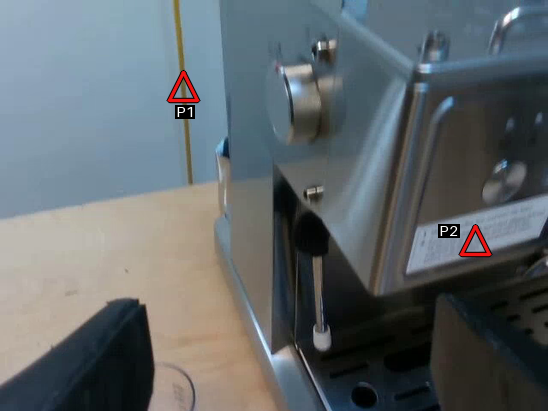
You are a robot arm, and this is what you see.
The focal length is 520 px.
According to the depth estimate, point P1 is 0.981 meters from the camera.
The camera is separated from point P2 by 0.217 meters.
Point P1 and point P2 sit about 0.848 meters from each other.
